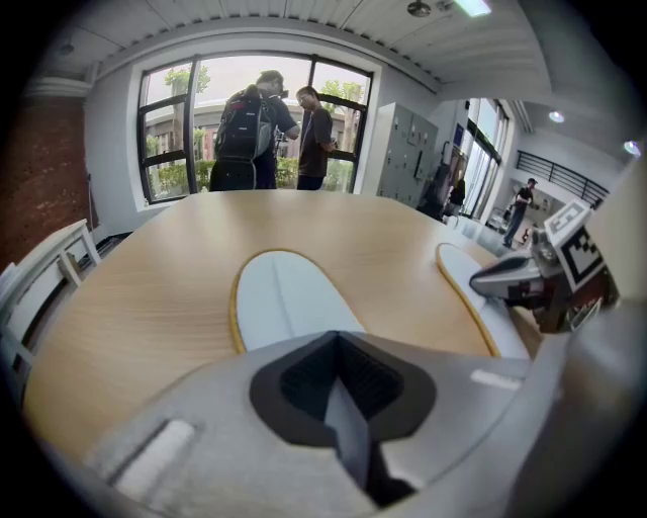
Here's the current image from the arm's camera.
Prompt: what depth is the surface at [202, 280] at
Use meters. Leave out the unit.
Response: 0.143

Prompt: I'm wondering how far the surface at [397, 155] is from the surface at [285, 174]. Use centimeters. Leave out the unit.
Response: 161.5

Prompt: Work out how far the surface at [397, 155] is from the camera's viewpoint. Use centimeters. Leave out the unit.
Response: 165.7

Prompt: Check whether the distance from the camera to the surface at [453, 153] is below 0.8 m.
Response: no

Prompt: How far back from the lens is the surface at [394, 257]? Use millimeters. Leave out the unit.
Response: 244

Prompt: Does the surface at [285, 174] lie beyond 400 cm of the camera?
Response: no

